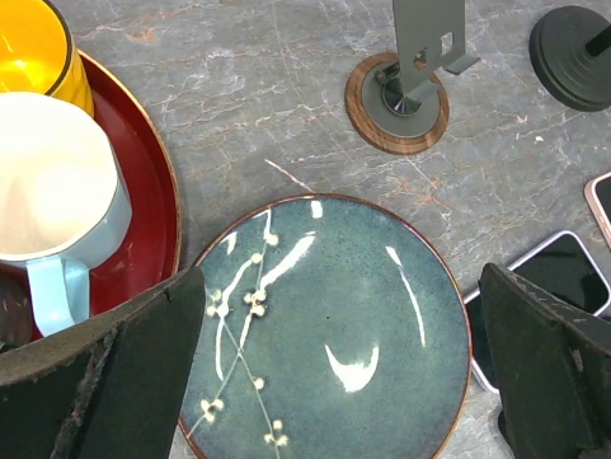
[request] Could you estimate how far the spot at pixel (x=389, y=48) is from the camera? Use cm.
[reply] 43.1 centimeters.
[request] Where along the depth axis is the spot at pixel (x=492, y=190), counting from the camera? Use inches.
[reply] 16.6 inches.
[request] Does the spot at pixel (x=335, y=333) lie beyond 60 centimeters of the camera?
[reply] Nope.
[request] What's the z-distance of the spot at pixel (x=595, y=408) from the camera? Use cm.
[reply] 7.8 centimeters.
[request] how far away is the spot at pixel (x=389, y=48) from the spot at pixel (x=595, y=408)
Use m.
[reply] 0.402 meters.
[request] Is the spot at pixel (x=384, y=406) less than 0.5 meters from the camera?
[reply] Yep.
